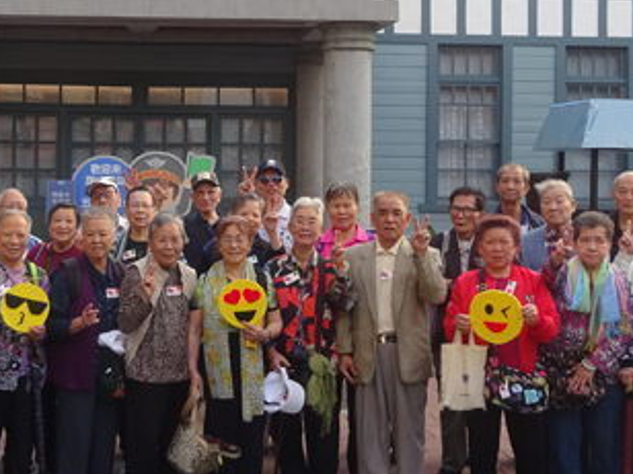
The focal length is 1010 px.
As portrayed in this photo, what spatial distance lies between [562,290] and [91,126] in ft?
30.5

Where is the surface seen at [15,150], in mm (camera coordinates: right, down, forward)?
(-4037, -1150, 13178)

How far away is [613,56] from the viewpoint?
13.4m

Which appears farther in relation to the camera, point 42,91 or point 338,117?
point 42,91

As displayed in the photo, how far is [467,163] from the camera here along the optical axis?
13.1 m

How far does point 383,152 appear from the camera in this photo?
1283 cm

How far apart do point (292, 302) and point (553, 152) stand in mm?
8605

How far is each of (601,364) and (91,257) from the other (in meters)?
2.64

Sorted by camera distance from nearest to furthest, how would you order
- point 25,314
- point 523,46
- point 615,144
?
point 25,314
point 615,144
point 523,46

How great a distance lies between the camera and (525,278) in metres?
5.10

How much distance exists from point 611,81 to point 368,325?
9033mm

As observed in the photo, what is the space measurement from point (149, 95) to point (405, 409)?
891 cm

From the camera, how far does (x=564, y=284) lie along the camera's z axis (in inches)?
207

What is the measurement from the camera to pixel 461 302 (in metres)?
5.20

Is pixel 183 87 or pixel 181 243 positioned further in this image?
pixel 183 87

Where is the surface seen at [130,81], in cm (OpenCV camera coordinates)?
(-250, -210, 1326)

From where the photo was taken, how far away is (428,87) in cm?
1283

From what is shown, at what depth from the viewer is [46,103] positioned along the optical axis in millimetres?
13131

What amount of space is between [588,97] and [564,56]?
68cm

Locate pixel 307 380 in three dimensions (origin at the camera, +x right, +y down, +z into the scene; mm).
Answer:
(-55, 749, 5378)

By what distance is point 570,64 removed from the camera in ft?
43.6

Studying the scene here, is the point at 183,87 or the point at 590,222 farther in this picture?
the point at 183,87

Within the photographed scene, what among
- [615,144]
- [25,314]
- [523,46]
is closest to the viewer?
[25,314]
